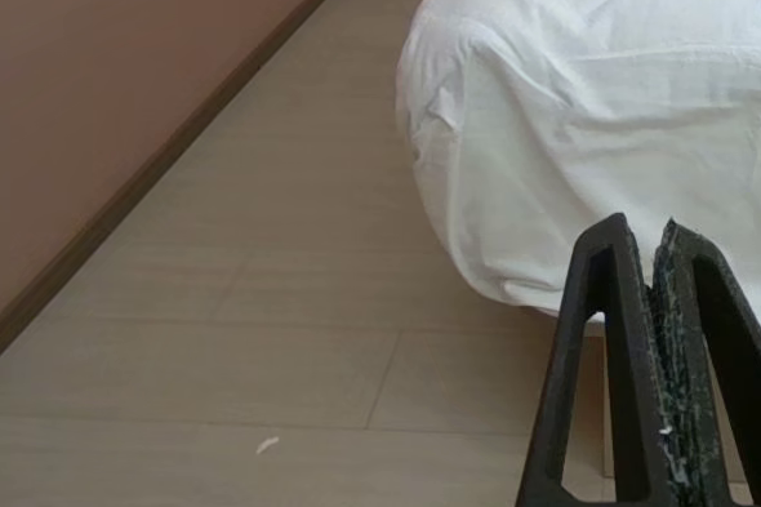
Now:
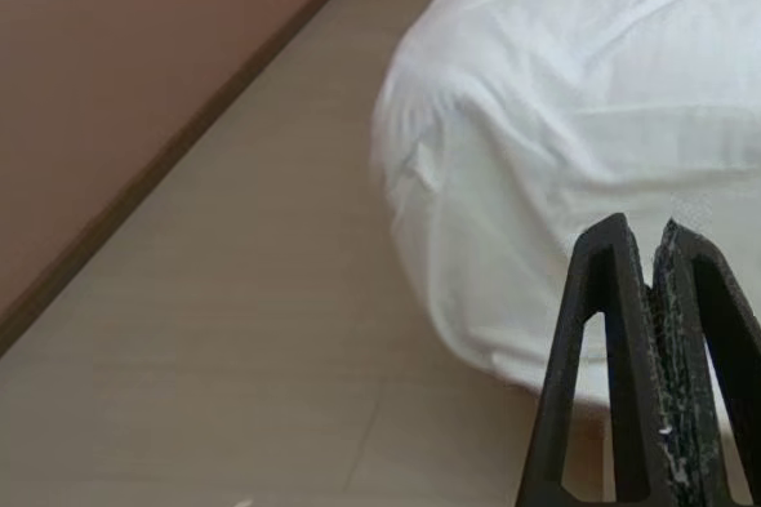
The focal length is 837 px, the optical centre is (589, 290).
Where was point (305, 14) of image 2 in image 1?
[313, 0]
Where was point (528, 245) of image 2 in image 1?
[537, 181]
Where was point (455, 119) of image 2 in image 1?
[474, 65]
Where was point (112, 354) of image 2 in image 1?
[143, 310]
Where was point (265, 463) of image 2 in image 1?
[290, 405]
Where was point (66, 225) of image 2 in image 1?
[95, 192]
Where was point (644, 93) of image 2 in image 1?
[640, 41]
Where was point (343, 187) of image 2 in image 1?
[355, 160]
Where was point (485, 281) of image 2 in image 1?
[499, 215]
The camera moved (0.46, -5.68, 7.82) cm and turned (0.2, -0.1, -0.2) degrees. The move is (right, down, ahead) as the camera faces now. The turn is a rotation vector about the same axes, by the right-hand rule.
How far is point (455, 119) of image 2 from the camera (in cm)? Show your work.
Match in image 1: (474, 65)
Lens distortion: small
With the camera's turn undone = (474, 65) rotated by (-0.2, 0.1, 0.2) degrees = (476, 68)
Disparity in y = 68 - 119 = -51 px
Pixels from centre = 68 - 290 = -222 px
Depth = (focal length * move down - pixels from centre * move ahead) / disparity = (837 * (-5.68) - (-222) * 7.82) / (-51) = (-4754.16 - (-1736.04)) / (-51) = -3018.12 / (-51) = 59.2 cm
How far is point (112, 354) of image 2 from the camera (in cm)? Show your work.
Match in image 1: (143, 310)
Lens distortion: small
With the camera's turn undone = (143, 310) rotated by (-0.2, 0.1, 0.2) degrees = (145, 311)
Disparity in y = 311 - 354 = -43 px
Pixels from centre = 311 - 290 = 21 px
Depth = (focal length * move down - pixels from centre * move ahead) / disparity = (837 * (-5.68) - 21 * 7.82) / (-43) = (-4754.16 - 164.22) / (-43) = -4918.38 / (-43) = 114.4 cm
